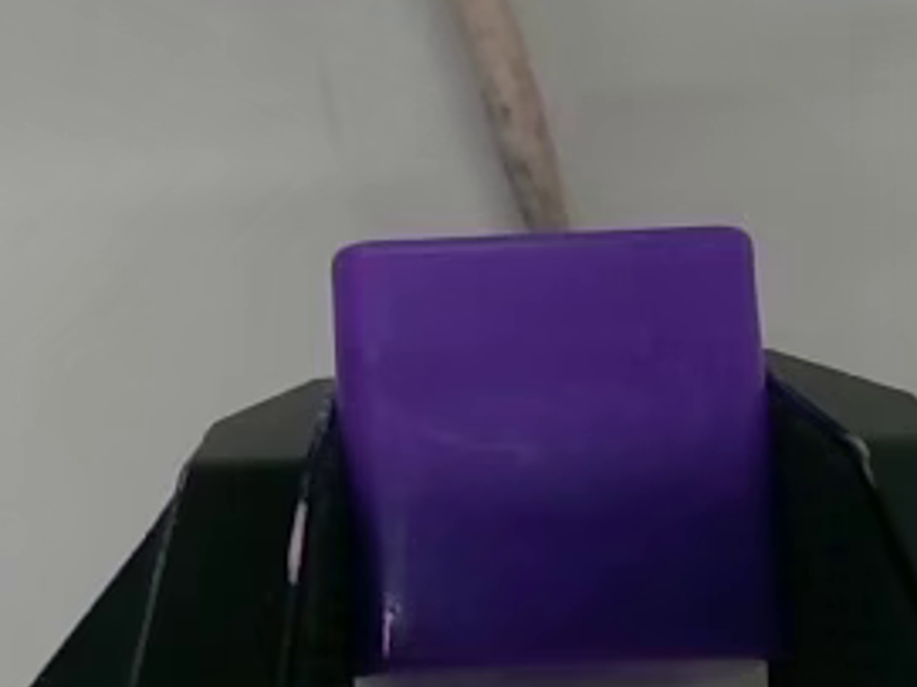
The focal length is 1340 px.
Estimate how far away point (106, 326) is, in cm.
11.4
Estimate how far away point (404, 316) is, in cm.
8.5
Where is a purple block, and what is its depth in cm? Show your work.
Location: (556, 407)
Endpoints: (545, 239), (565, 665)
Apparent size = √((565 − 545)² + (665 − 239)²) = 426 px
True size ≈ 2.6 cm
Depth = focal length × true size ÷ apparent size = 1340 × 2.6 ÷ 426 = 8.2 cm
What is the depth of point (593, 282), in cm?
8.5
